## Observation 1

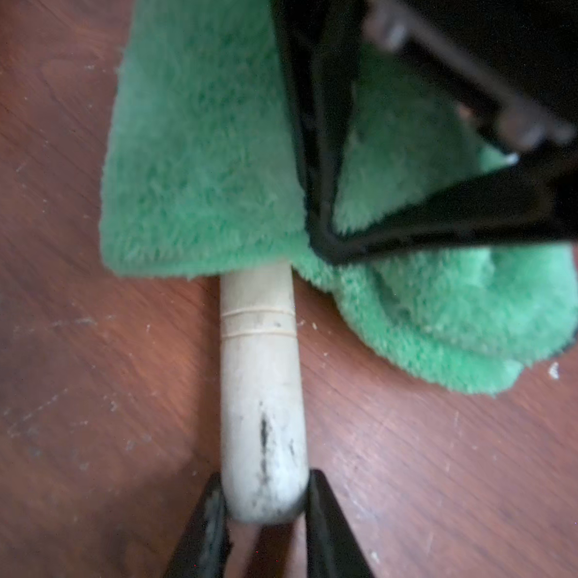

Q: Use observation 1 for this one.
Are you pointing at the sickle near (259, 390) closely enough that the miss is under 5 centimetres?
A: Yes.
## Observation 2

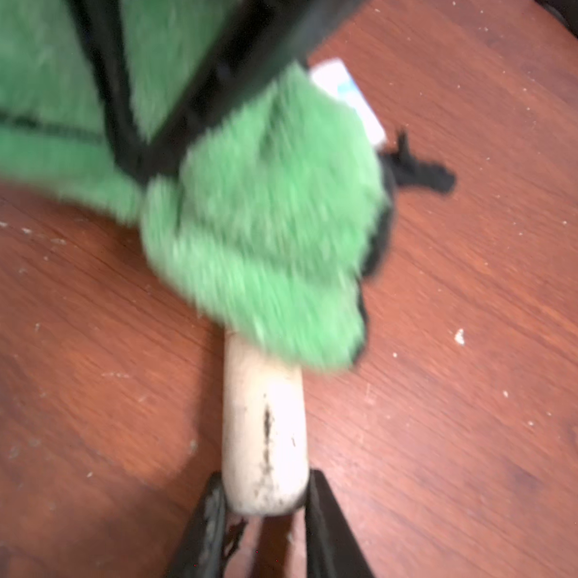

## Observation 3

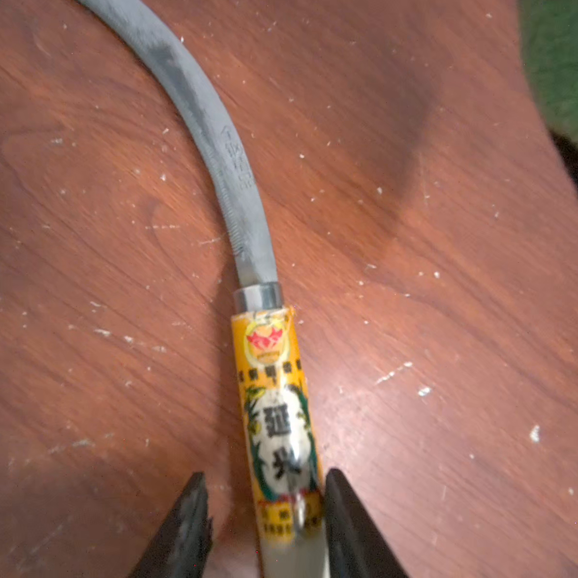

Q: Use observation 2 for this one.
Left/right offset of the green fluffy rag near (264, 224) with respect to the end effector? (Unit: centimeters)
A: Maybe 0.1 centimetres to the left.
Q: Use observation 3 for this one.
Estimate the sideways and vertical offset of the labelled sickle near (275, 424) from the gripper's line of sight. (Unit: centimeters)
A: Shift it 0.2 centimetres to the right and 1.7 centimetres up.
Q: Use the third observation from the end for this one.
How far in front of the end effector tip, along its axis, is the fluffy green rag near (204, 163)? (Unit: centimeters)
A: Roughly 2.2 centimetres.
